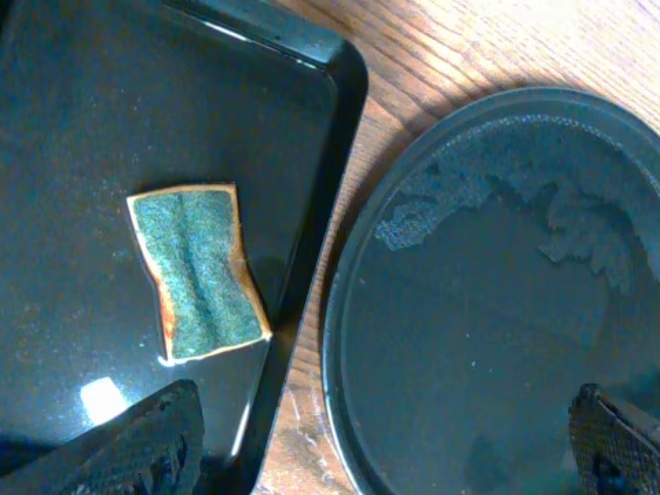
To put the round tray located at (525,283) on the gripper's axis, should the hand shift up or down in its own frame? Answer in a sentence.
The gripper should go down.
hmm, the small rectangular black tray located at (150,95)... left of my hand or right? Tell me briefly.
Hmm, left.
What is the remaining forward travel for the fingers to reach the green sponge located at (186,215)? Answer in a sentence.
That'd be 14.9 cm.
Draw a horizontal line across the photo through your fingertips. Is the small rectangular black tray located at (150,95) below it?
No.
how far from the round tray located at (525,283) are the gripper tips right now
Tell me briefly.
Estimated at 27.0 cm.
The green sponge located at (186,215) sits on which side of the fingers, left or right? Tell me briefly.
Hmm, left.
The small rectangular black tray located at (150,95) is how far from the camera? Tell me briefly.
Around 24.6 cm.
